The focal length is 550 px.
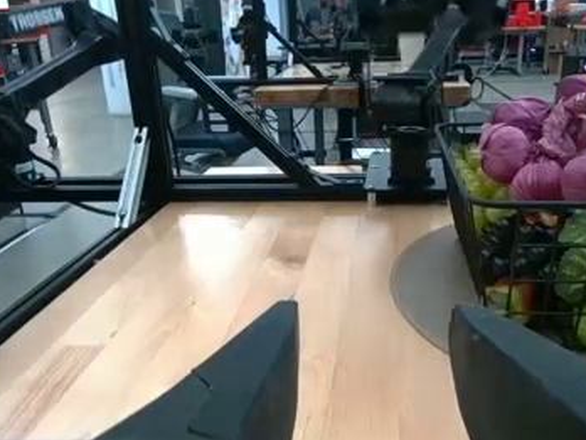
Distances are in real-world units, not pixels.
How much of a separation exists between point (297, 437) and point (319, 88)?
177.1 centimetres

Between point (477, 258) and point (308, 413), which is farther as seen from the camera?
point (477, 258)

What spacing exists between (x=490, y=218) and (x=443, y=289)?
0.094m

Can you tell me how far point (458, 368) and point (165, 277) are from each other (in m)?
0.492

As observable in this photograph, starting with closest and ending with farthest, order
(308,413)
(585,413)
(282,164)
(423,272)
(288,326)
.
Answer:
(585,413) < (288,326) < (308,413) < (423,272) < (282,164)

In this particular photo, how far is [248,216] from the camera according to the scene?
73.3cm

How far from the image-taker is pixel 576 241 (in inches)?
15.33

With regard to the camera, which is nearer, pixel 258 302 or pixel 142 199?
pixel 258 302

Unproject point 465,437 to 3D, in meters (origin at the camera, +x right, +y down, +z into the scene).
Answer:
(0.104, 0.131, 0.320)

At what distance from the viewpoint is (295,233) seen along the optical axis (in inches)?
26.00

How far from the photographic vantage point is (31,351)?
44.7cm

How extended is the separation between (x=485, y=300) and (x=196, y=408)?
42.0 cm

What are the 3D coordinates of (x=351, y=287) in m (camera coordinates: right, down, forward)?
(0.056, 0.064, 0.516)

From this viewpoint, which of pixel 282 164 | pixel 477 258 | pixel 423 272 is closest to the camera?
pixel 477 258

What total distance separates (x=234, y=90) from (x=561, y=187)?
184.8 cm

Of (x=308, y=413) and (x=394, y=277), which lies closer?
(x=308, y=413)

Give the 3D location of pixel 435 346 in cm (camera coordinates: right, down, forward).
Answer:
(11.0, 9.7, 41.2)

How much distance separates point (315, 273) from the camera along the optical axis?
0.550m

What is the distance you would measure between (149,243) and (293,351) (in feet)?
1.939

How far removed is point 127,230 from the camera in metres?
0.709

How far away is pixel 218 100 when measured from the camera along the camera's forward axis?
73.6 cm

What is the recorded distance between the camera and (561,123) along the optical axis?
43.6 centimetres

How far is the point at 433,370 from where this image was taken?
0.385 metres
